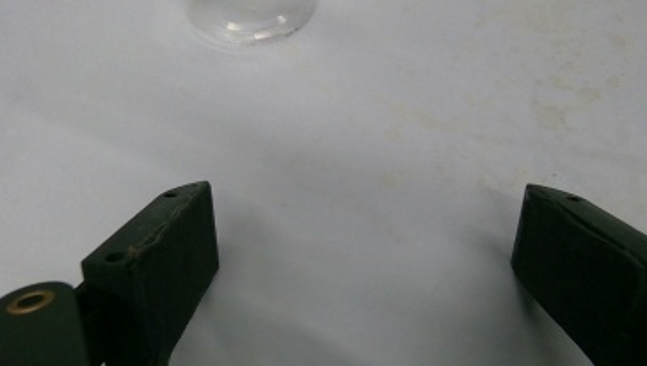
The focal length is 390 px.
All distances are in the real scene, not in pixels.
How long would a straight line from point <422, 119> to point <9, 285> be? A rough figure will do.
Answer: Straight line: 122 millimetres.
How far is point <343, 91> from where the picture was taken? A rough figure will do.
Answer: 128 millimetres or so.
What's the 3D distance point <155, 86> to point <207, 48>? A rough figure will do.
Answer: 23 millimetres
